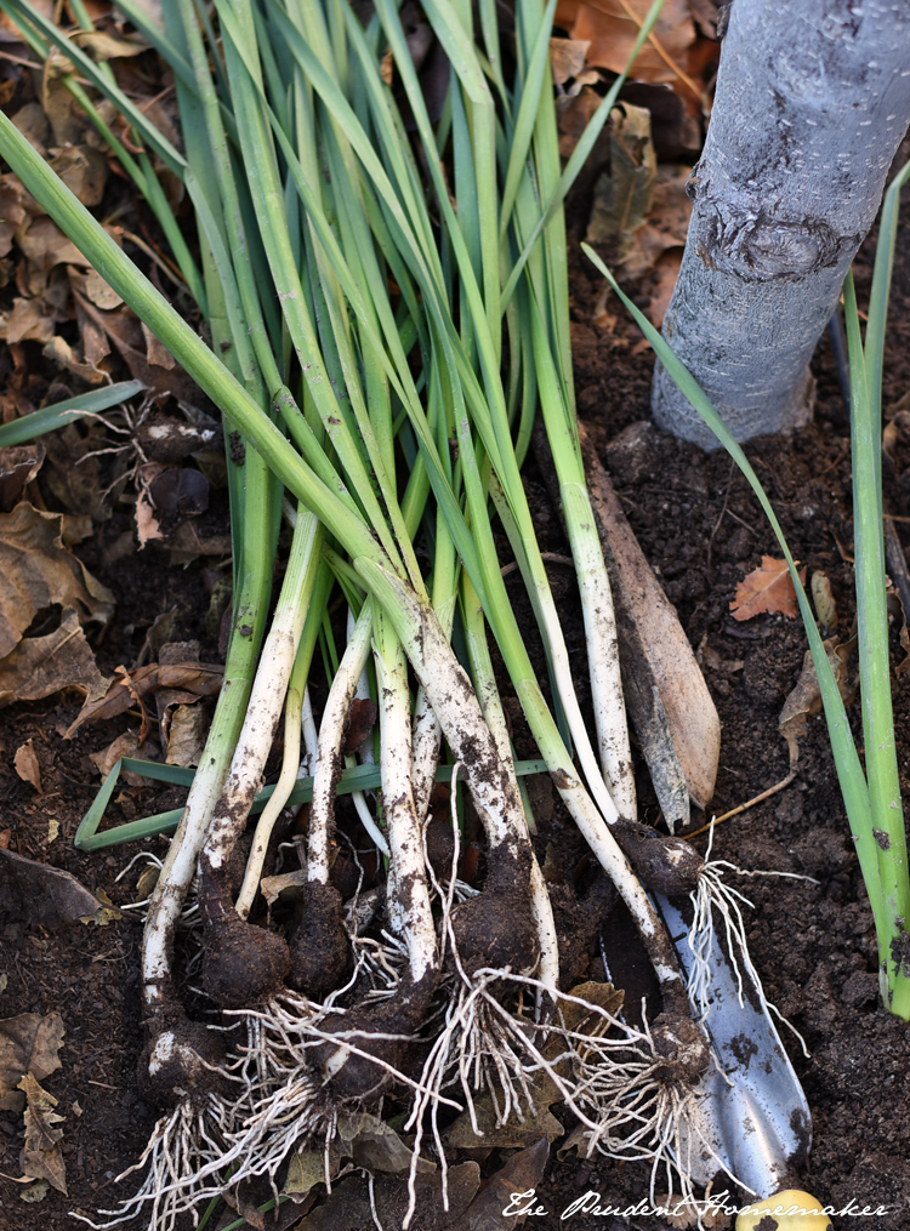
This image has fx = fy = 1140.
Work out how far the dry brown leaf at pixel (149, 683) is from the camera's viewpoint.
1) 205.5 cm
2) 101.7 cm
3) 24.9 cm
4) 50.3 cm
4) 50.3 cm
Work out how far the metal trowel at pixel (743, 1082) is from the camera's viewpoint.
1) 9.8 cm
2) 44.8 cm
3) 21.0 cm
2) 44.8 cm
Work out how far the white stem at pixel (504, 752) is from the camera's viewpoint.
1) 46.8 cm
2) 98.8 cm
1) 46.8 cm
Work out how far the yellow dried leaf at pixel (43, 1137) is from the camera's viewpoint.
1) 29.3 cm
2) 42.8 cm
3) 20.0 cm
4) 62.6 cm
2) 42.8 cm
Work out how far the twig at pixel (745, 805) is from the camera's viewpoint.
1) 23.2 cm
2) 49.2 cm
2) 49.2 cm
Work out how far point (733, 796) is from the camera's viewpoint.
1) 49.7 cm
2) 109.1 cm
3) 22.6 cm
1) 49.7 cm
